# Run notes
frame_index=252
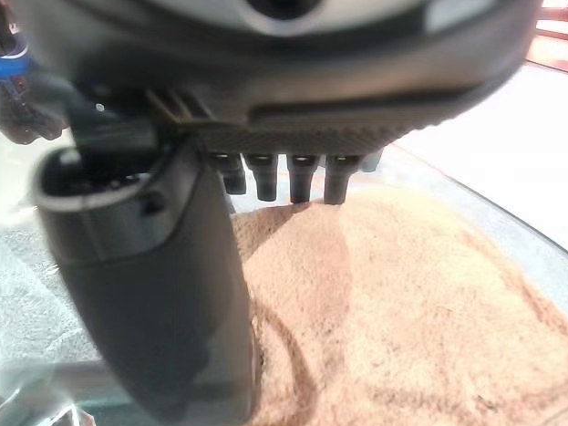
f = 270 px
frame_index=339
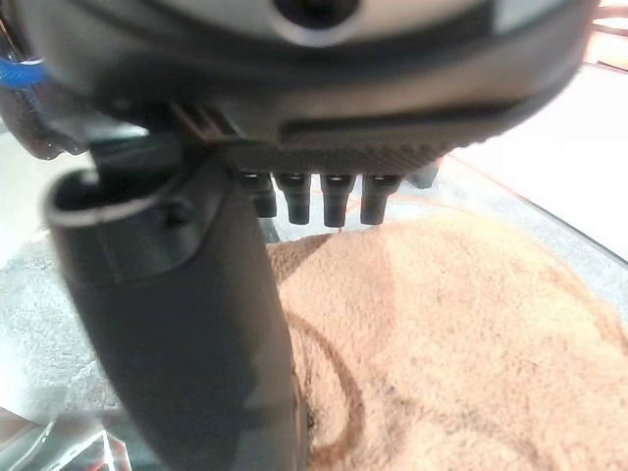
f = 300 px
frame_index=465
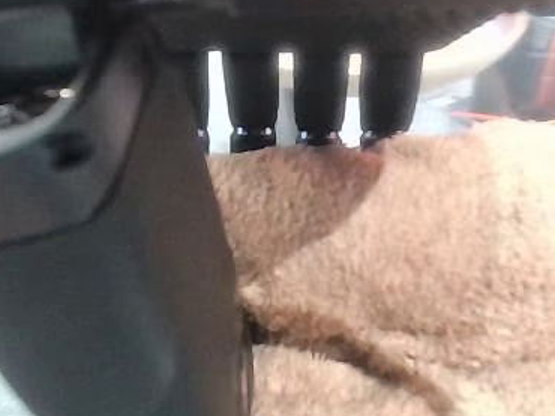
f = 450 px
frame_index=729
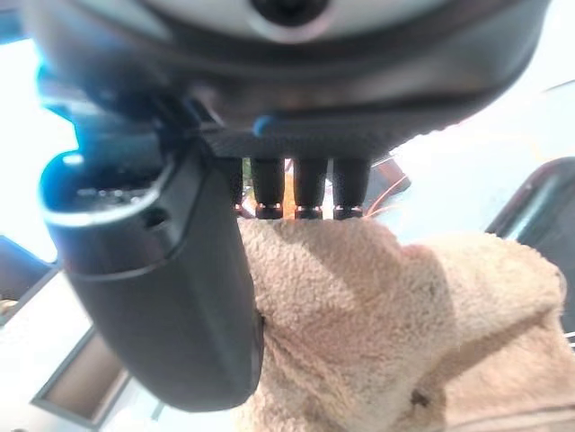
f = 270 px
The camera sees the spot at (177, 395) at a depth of 0.076 m.
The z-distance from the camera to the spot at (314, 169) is 0.132 m.
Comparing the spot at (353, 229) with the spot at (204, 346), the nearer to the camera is the spot at (204, 346).
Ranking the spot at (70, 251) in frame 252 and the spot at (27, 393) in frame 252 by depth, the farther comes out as the spot at (27, 393) in frame 252.
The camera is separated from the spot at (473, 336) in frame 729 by 0.098 m.
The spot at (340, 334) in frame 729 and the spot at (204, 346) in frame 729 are 0.040 m apart.
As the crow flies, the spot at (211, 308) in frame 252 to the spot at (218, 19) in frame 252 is 0.058 m.
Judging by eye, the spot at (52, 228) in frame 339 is 0.049 m from the camera.
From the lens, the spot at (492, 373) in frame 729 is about 0.098 m away.
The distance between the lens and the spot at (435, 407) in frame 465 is 0.084 m.
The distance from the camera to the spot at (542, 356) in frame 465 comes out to 0.086 m.
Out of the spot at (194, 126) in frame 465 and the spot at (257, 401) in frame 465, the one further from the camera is the spot at (257, 401) in frame 465.
